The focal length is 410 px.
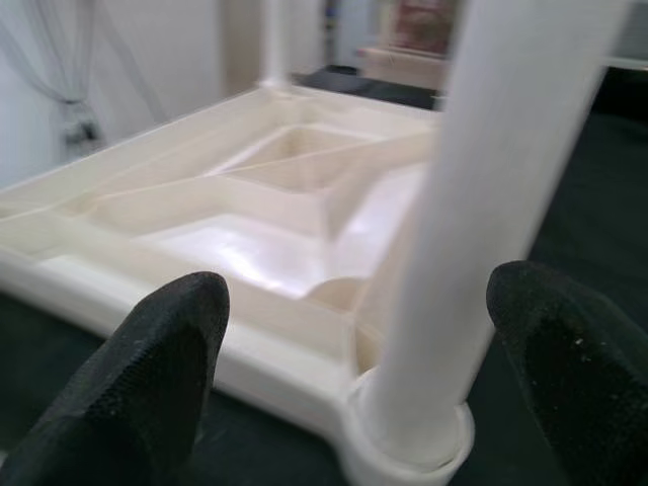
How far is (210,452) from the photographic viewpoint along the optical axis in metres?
0.184

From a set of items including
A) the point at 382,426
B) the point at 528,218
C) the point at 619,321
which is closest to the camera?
the point at 619,321

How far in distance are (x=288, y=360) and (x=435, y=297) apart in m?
0.102

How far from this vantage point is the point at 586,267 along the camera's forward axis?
0.349 metres

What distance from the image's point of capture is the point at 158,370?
6.5 centimetres

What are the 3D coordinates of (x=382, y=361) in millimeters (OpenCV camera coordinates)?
(19, 44, 148)

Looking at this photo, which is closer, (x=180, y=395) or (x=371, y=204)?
(x=180, y=395)

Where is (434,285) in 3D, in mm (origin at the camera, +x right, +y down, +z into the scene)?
(29, 13, 114)

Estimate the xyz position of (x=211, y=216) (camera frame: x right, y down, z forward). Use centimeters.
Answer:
(-10.2, -2.0, 35.1)

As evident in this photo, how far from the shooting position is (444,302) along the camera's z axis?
4.51 inches

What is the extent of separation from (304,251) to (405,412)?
18.4cm

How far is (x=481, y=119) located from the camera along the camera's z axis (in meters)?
0.094

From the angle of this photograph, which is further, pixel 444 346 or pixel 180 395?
pixel 444 346

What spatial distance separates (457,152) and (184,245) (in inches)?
10.22

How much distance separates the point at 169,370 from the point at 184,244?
0.863ft

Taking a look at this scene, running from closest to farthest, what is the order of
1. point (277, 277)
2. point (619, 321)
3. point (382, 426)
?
point (619, 321) → point (382, 426) → point (277, 277)

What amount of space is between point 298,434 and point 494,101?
0.166 metres

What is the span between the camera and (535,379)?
78 millimetres

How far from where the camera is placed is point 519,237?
10.6cm

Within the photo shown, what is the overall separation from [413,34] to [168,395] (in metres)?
1.206

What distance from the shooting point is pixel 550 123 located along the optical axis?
0.091 meters

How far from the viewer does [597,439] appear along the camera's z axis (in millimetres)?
63

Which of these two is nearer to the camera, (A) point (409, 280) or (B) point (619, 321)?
(B) point (619, 321)
